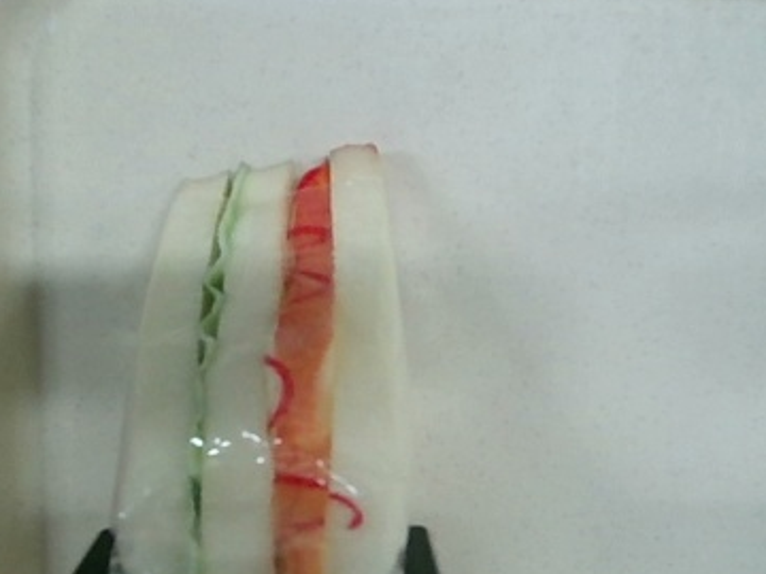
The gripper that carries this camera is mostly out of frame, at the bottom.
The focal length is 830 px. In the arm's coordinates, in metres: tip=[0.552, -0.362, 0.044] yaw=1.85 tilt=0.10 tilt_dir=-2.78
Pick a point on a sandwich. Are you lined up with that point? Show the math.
Sandwich: at (264, 483)
Going straight down, the gripper lands at: (317, 566)
Gap right in the picture ≈ -0.007 m
Gap up in the picture ≈ 0.024 m
Picture right, in the arm's axes = (cos(yaw), sin(yaw)) = (cos(1.85), sin(1.85)) = (-0.276, 0.961)
Picture up, in the arm's axes = (-sin(yaw), cos(yaw)) = (-0.961, -0.276)
Move = gap right * picture right + gap up * picture up = -0.007 * (-0.276, 0.961) + 0.024 * (-0.961, -0.276) = (-0.021, -0.013) m
Goal = tip + move = (0.552, -0.362) + (-0.021, -0.013) = (0.531, -0.375) m
Length of the move = sqrt((-0.021)^2 + (-0.013)^2) = 0.025 m
Lined up (within 0.02 m)? 0.025 >= 0.02, so no
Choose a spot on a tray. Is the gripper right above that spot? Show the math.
Tray: at (713, 251)
Going straight down, the gripper lands at: (317, 566)
Gap right in the picture ≈ 0.093 m
Gap up in the picture ≈ 0.061 m
Picture right, in the arm's axes = (cos(yaw), sin(yaw)) = (cos(1.85), sin(1.85)) = (-0.276, 0.961)
Picture up, in the arm's axes = (-sin(yaw), cos(yaw)) = (-0.961, -0.276)
Move = gap right * picture right + gap up * picture up = 0.093 * (-0.276, 0.961) + 0.061 * (-0.961, -0.276) = (-0.084, 0.073) m
Goal = tip + move = (0.552, -0.362) + (-0.084, 0.073) = (0.468, -0.289) m
Length of the move = sqrt((-0.084)^2 + 0.073^2) = 0.111 m
Lined up (within 0.02 m)? 0.111 >= 0.02, so no
